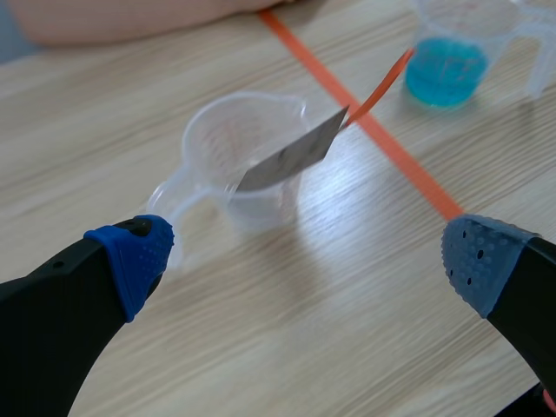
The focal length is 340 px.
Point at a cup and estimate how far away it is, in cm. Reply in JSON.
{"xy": [244, 126], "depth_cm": 28.2}
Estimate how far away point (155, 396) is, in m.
0.25
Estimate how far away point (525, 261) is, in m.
0.08
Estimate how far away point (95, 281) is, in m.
0.08
